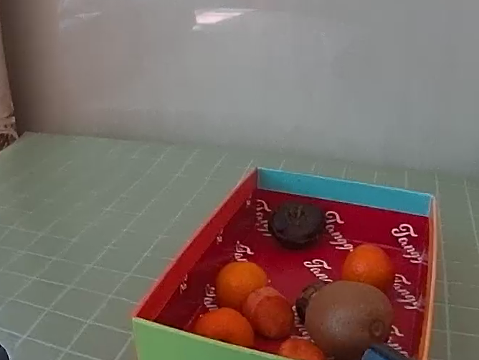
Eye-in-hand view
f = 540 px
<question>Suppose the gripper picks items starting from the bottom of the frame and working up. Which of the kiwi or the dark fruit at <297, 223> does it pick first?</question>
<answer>The kiwi.</answer>
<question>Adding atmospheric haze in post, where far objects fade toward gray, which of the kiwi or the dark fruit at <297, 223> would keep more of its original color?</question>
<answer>The kiwi.</answer>
